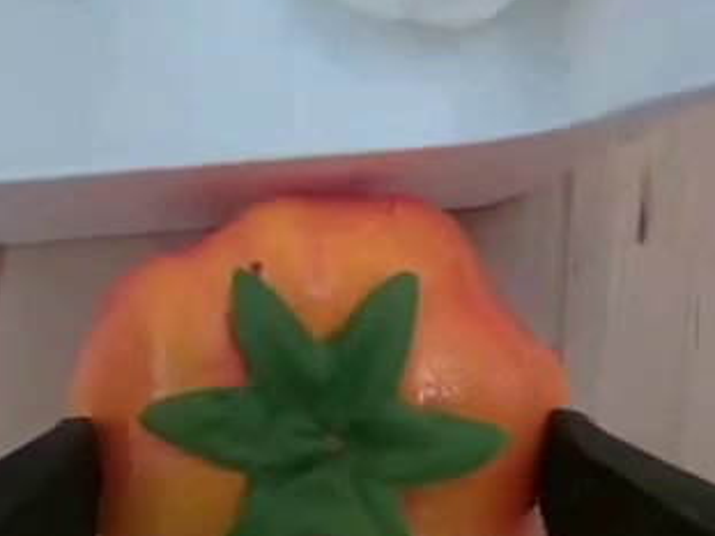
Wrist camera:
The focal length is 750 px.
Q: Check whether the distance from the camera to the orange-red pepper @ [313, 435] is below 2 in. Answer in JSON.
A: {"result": false}
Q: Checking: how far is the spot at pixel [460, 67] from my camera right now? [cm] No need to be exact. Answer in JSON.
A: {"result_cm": 15}
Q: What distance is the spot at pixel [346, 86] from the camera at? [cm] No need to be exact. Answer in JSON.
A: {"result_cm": 15}
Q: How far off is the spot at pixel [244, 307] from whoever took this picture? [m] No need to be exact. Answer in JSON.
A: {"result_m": 0.10}
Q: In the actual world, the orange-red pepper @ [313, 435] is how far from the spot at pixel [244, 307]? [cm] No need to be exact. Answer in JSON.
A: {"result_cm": 2}
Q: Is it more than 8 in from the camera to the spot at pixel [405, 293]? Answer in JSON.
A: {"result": false}
